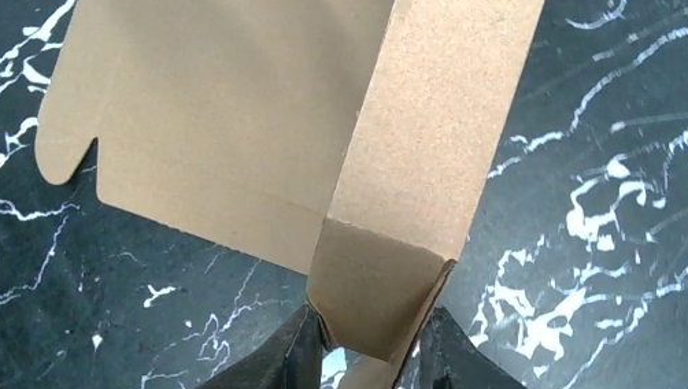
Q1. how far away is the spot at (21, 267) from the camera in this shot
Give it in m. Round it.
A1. about 0.29 meters

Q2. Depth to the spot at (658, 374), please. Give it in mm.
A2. about 242 millimeters

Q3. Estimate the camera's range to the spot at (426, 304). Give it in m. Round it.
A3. about 0.13 meters

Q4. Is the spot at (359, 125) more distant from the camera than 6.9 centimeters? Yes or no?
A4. yes

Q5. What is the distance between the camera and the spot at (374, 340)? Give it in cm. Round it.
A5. about 14 centimeters

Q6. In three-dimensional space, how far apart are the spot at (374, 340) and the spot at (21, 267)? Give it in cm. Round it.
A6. about 21 centimeters

